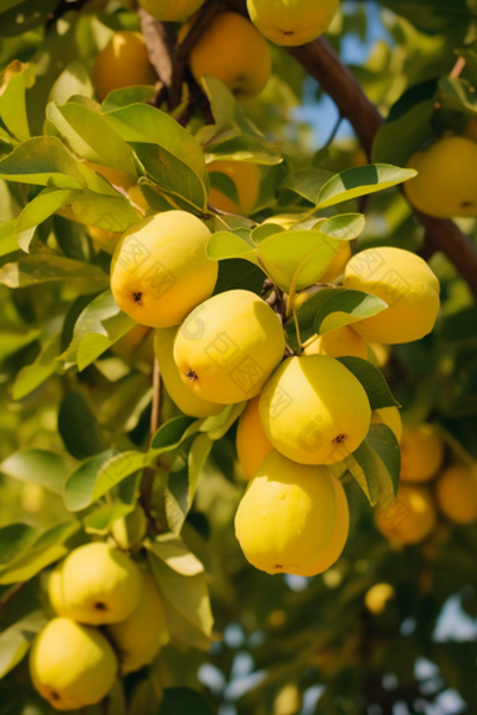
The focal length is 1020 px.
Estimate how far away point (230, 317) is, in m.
0.610
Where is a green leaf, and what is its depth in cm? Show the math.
Location: (361, 182)
Endpoints: (317, 195), (411, 168)
Size in pixels = sqrt((411 - 317)**2 + (195 - 168)**2) = 98 px
Physical size ~ 6.0 cm
Distance = focal length * physical size / size in pixels = 1020 * 6.0 / 98 = 62.4 cm
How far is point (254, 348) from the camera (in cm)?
61.1
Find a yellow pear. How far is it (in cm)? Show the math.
Location: (286, 515)
Endpoints: (270, 572), (300, 464)
Size in pixels = sqrt((300 - 270)**2 + (572 - 464)**2) = 112 px
Physical size ~ 6.8 cm
Distance = focal length * physical size / size in pixels = 1020 * 6.8 / 112 = 61.9 cm
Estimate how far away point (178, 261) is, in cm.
63.2
